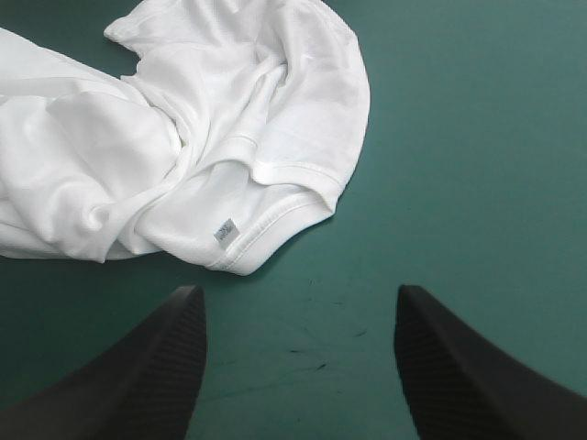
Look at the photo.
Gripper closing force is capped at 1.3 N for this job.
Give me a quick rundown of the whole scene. A crumpled white garment lies on a dark green surface, bunched up toward the upper left. Two dark, blurry gripper fingers reach in from the bottom edge. The right side of the surface is clear apart from its own texture, and there are a few dark marks near the bottom middle.
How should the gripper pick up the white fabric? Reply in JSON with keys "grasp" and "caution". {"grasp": "pinch a raised fold or the hemmed edge and lift slowly", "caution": "it's soft and bunched up, so avoid snagging it or pressing hard into the table"}
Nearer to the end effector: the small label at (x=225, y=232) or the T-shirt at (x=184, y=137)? the small label
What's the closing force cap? 1.3 N
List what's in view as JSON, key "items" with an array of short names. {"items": ["crumpled white fabric garment", "small grey tag on the garment", "dark green surface", "two dark gripper fingers"]}
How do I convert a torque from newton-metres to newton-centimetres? Multiply by 100, since one metre is 100 centimetres.
